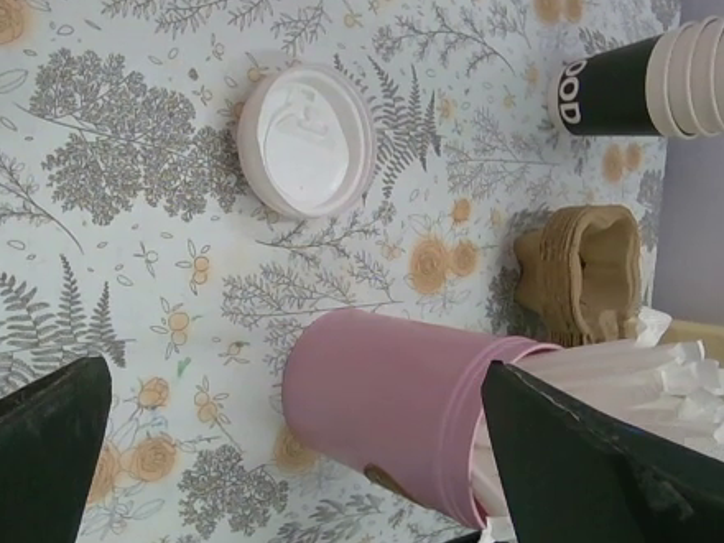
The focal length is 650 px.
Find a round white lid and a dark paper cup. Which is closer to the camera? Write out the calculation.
Round white lid: pixel (306, 127), depth ≈ 39.6 cm
Dark paper cup: pixel (596, 99), depth ≈ 53.2 cm
Depths: 39.6 < 53.2
Closer to the camera: round white lid
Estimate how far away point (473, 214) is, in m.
0.527
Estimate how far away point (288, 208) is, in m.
0.384
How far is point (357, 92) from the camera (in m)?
0.408
